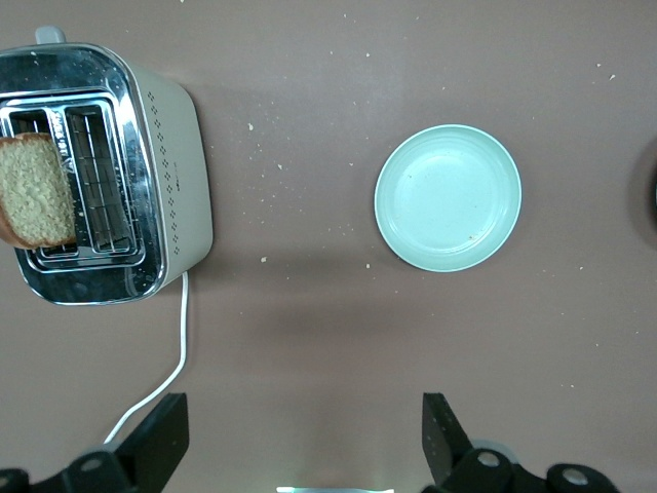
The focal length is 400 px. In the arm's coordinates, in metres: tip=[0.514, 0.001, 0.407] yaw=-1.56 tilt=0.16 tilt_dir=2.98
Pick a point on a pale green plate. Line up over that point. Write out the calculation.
Pale green plate: pixel (448, 195)
Spot straight below the gripper: (332, 224)
Offset right in the picture ≈ 0.162 m
Offset up in the picture ≈ 0.038 m
Picture right, in the arm's axes = (cos(yaw), sin(yaw)) = (cos(-1.56), sin(-1.56)) = (0.011, -1.000)
Picture up, in the arm's axes = (-sin(yaw), cos(yaw)) = (1.000, 0.011)
Move = offset right * picture right + offset up * picture up = 0.162 * (0.011, -1.000) + 0.038 * (1.000, 0.011) = (0.040, -0.162) m
New position = tip + move = (0.514, 0.001) + (0.040, -0.162) = (0.554, -0.161) m
Length of the move = sqrt(0.040^2 + (-0.162)^2) = 0.167 m
Already lined up (within 0.02 m)? 0.167 >= 0.02, so no
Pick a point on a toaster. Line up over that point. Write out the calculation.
Toaster: pixel (121, 123)
Spot straight below the gripper: (332, 224)
Offset right in the picture ≈ -0.188 m
Offset up in the picture ≈ 0.130 m
Picture right, in the arm's axes = (cos(yaw), sin(yaw)) = (cos(-1.56), sin(-1.56)) = (0.011, -1.000)
Picture up, in the arm's axes = (-sin(yaw), cos(yaw)) = (1.000, 0.011)
Move = offset right * picture right + offset up * picture up = -0.188 * (0.011, -1.000) + 0.130 * (1.000, 0.011) = (0.128, 0.189) m
New position = tip + move = (0.514, 0.001) + (0.128, 0.189) = (0.642, 0.190) m
Length of the move = sqrt(0.128^2 + 0.189^2) = 0.228 m
Already lined up (within 0.02 m)? 0.228 >= 0.02, so no
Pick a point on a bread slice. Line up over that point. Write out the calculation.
Bread slice: pixel (37, 216)
Spot straight below the gripper: (332, 224)
Offset right in the picture ≈ -0.267 m
Offset up in the picture ≈ 0.049 m
Picture right, in the arm's axes = (cos(yaw), sin(yaw)) = (cos(-1.56), sin(-1.56)) = (0.011, -1.000)
Picture up, in the arm's axes = (-sin(yaw), cos(yaw)) = (1.000, 0.011)
Move = offset right * picture right + offset up * picture up = -0.267 * (0.011, -1.000) + 0.049 * (1.000, 0.011) = (0.046, 0.268) m
New position = tip + move = (0.514, 0.001) + (0.046, 0.268) = (0.560, 0.269) m
Length of the move = sqrt(0.046^2 + 0.268^2) = 0.272 m
Already lined up (within 0.02 m)? 0.272 >= 0.02, so no
